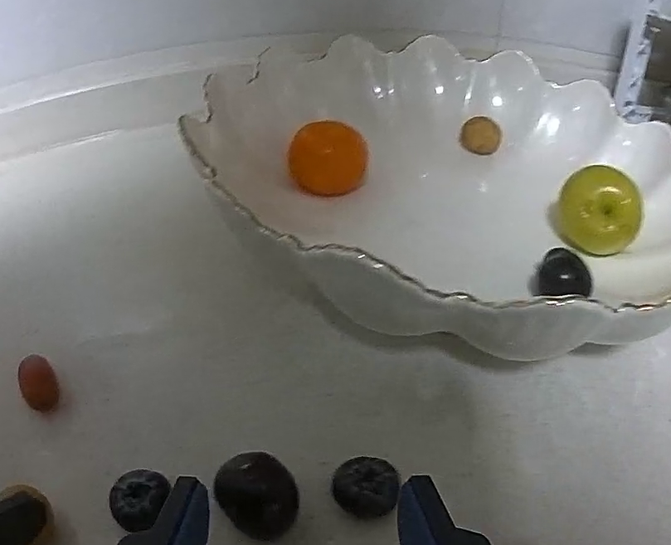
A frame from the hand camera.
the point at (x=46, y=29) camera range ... 324 mm
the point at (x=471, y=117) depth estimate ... 340 mm
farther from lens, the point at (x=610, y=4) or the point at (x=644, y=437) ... the point at (x=610, y=4)
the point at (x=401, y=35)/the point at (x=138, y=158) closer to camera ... the point at (x=138, y=158)
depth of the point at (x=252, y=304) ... 230 mm
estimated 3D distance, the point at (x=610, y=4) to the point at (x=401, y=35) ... 228 mm
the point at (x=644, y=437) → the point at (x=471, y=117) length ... 240 mm
